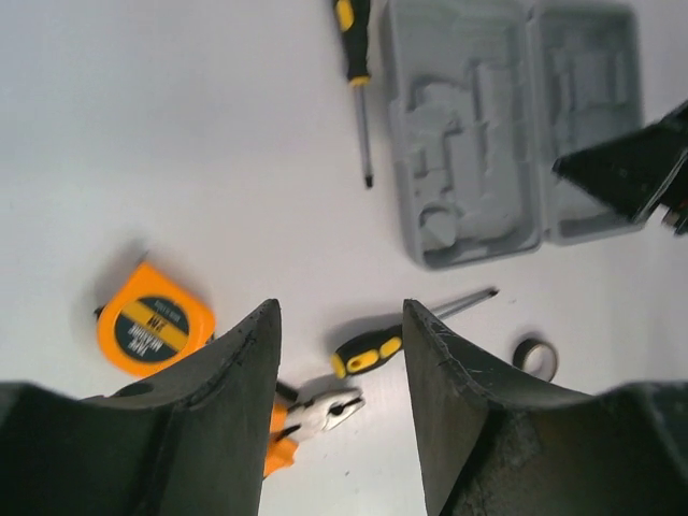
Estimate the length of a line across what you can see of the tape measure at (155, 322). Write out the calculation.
True size: about 5.6 cm
Edge pixels: (117, 365), (184, 291)
Apparent size = sqrt((184 - 117)^2 + (365 - 291)^2) = 100 px
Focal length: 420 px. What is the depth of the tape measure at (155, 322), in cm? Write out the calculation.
Distance from the camera = focal length * true size / apparent size = 420 * 5.6 / 100 = 23.5 cm
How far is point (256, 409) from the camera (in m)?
0.11
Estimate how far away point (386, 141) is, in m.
0.31
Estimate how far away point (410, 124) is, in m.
0.31
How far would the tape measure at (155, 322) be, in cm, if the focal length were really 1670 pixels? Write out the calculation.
Distance from the camera = focal length * true size / apparent size = 1670 * 5.6 / 100 = 93.5 cm
